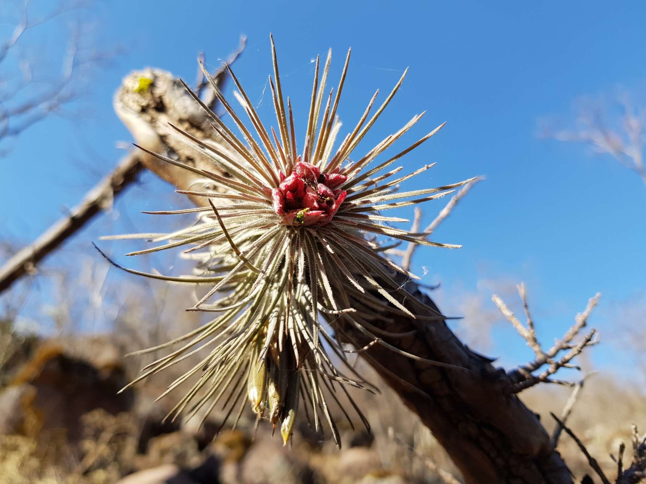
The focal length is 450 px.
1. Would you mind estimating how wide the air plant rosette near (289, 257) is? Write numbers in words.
thirteen centimetres
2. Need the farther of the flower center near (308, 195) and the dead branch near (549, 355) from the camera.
the dead branch
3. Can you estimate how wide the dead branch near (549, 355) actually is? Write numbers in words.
six centimetres
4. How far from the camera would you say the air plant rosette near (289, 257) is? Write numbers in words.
eighteen centimetres
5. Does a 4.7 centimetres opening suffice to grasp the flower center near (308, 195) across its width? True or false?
true
